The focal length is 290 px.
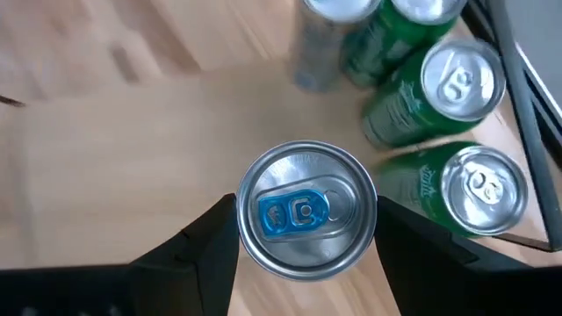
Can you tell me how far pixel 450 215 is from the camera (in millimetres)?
166

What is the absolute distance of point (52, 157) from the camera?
0.288m

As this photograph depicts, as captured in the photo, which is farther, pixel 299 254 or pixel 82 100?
pixel 82 100

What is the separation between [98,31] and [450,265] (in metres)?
0.428

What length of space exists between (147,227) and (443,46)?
29.6 cm

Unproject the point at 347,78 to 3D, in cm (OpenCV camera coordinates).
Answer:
(6.3, -8.3, 29.6)

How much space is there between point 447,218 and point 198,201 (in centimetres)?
22.0

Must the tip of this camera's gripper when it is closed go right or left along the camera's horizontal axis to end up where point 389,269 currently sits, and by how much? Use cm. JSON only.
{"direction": "right", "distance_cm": 2.2}

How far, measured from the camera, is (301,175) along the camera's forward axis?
4.07 inches

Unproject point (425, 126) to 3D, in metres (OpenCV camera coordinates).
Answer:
(0.093, -0.021, 0.190)

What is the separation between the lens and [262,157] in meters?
0.104

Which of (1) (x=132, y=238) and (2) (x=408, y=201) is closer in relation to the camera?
(2) (x=408, y=201)

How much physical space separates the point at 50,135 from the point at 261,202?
0.991ft

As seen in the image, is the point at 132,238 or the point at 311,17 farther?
the point at 132,238

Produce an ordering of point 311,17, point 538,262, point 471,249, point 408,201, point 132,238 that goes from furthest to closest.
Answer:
point 538,262 → point 132,238 → point 408,201 → point 311,17 → point 471,249

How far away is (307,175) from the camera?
0.338 ft

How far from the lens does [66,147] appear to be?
289 millimetres

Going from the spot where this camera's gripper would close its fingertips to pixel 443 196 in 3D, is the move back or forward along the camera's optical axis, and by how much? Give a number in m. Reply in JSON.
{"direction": "forward", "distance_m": 0.058}

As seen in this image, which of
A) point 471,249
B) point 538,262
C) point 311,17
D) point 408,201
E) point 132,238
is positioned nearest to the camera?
point 471,249

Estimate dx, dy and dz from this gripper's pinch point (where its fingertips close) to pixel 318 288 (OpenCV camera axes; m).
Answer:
(0.026, 0.132, 0.218)

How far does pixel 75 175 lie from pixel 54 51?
17.0 cm

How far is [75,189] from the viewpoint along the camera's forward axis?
0.287 m

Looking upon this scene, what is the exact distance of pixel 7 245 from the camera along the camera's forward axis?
0.933ft

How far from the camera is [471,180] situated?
16.7 cm

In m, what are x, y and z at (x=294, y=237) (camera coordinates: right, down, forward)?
(0.003, 0.028, 0.102)

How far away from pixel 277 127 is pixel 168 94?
0.119m

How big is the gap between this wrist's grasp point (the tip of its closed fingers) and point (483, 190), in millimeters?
120
